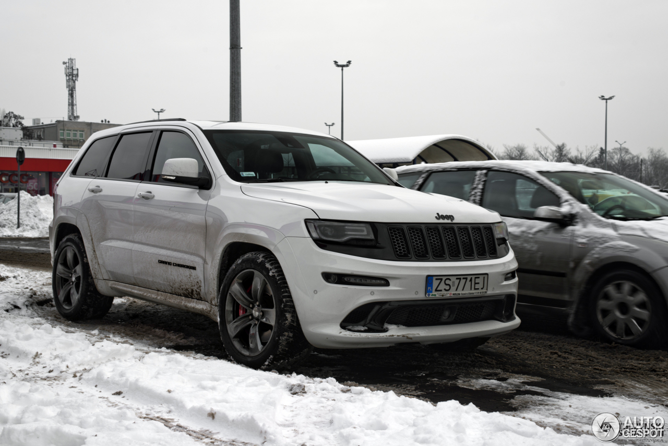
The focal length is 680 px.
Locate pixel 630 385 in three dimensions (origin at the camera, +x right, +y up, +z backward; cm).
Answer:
(190, -105, -434)

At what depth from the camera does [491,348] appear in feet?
18.1

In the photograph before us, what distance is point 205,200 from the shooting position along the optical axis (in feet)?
16.3

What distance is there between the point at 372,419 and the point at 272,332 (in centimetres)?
123

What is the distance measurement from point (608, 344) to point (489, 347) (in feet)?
3.03

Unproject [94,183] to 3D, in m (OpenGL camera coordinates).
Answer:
(-2.23, 0.37, -6.29)

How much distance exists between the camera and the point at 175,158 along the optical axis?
17.1 feet

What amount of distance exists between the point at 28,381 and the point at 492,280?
3.00 metres

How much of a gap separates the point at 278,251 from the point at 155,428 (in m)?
1.43

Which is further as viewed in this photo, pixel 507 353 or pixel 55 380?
pixel 507 353

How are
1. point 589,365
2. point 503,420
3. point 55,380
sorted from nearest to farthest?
point 503,420 < point 55,380 < point 589,365

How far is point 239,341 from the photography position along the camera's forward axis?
4590 millimetres

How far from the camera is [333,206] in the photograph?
4281 mm

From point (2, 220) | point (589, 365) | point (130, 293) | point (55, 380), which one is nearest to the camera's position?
point (55, 380)

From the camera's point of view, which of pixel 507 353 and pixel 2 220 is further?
pixel 2 220

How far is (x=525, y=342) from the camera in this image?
5.77 meters

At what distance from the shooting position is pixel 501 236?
4.96m

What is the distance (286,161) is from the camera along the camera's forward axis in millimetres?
5355

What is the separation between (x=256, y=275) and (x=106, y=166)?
2.62 m

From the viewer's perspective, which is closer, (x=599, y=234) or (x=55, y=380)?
(x=55, y=380)

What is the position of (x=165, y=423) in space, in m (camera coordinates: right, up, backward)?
(-0.83, -0.98, -3.32)

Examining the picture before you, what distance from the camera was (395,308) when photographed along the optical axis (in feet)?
13.6

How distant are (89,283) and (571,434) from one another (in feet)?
14.9
